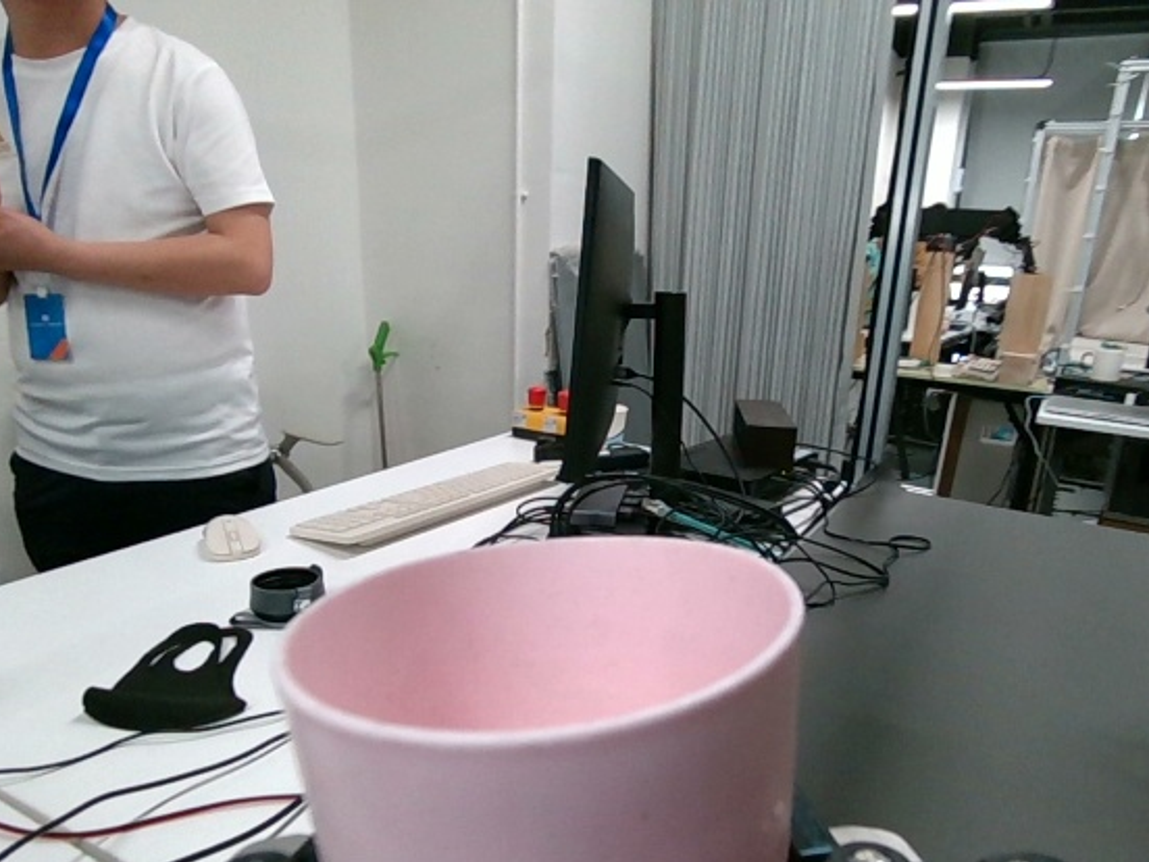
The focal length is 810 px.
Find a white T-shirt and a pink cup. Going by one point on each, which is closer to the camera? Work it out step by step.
White T-shirt: pixel (155, 400), depth ~ 109.2 cm
Pink cup: pixel (529, 813), depth ~ 8.2 cm
Compare the depths: 8.2 < 109.2
Closer to the camera: pink cup
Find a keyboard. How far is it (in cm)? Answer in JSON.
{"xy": [375, 521], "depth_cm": 108.3}
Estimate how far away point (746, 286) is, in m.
2.58
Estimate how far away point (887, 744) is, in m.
0.67
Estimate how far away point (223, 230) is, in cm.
108.0
